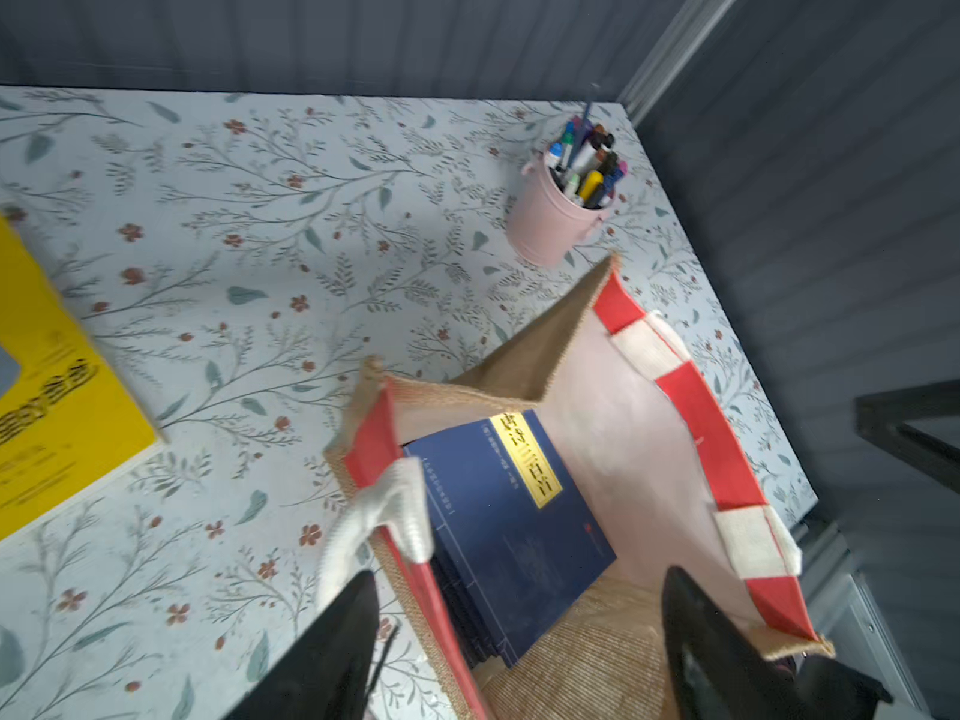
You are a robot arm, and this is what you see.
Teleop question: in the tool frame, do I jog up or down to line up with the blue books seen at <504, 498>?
Down
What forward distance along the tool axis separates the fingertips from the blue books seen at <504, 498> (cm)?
Approx. 18.9 cm
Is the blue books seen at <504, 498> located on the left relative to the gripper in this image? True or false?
True
